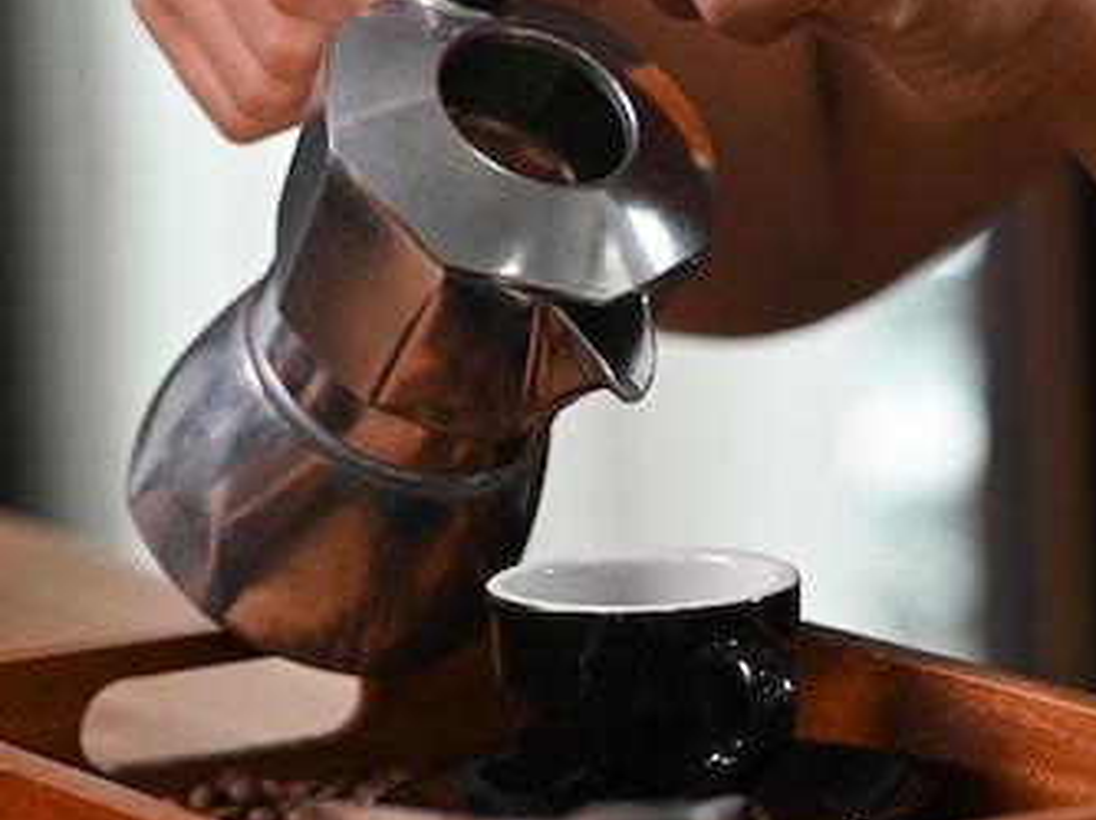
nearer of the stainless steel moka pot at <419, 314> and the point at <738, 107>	The stainless steel moka pot at <419, 314>.
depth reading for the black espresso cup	1025 mm.
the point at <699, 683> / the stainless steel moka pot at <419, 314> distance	93 mm.
